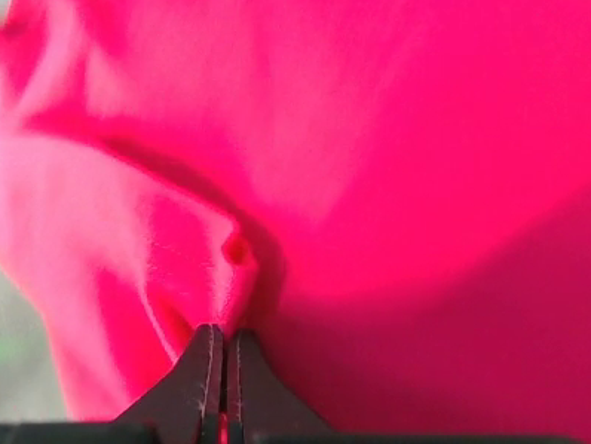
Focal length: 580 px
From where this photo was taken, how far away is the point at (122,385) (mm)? about 177 mm
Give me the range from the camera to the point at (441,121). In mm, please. about 114 mm
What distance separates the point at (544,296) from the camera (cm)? about 10.2 cm
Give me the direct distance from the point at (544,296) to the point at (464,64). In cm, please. about 4.4 cm
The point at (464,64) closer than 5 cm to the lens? no
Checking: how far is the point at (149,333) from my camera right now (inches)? about 6.8 in
